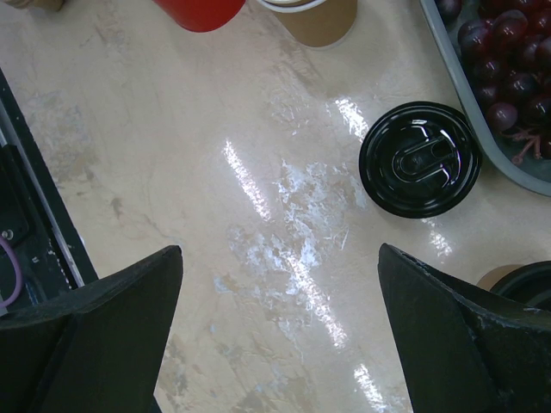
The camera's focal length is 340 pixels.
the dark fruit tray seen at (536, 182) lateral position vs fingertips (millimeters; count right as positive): 164
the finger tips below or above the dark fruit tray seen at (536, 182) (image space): below
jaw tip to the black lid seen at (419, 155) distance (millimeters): 181
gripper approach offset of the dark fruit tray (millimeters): 69
